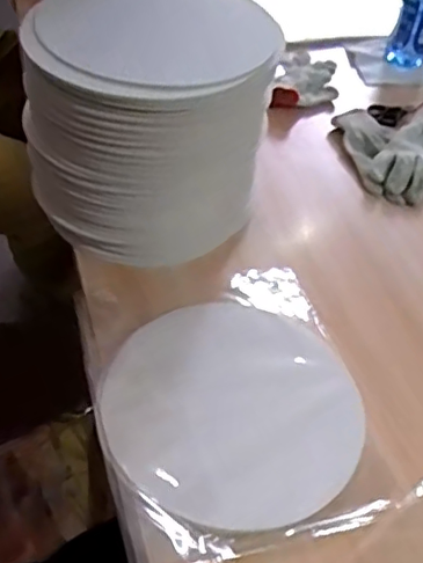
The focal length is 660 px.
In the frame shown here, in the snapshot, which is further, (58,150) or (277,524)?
(58,150)

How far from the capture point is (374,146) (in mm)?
925

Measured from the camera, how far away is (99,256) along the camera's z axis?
0.747 meters

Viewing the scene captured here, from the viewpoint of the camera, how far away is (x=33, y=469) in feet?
4.094

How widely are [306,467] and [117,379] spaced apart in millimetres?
193

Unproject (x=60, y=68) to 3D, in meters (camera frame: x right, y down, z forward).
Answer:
(-0.143, -0.201, 0.619)

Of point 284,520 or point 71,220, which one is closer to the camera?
point 284,520

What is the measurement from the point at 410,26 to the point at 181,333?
27.41 inches

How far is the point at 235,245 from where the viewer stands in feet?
2.565

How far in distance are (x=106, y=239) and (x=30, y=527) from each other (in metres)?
0.694

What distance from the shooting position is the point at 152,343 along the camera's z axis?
0.657 m

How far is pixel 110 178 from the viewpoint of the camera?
2.207ft

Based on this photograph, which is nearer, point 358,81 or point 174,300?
point 174,300

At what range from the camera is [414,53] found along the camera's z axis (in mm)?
1093

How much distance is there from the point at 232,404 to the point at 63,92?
0.337 meters

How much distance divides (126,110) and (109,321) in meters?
0.215

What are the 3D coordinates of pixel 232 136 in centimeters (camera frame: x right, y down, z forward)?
(2.1, -14.8, 67.1)

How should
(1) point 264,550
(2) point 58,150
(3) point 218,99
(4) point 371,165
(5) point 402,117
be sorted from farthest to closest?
(5) point 402,117 → (4) point 371,165 → (2) point 58,150 → (3) point 218,99 → (1) point 264,550

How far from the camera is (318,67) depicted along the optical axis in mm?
1062

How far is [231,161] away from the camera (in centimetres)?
70.4

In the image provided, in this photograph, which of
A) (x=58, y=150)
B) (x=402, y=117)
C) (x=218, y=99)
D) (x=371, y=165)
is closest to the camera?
(x=218, y=99)

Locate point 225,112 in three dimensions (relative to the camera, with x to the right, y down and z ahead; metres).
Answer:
(0.013, -0.163, 0.636)

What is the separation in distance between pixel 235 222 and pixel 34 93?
27.0 centimetres
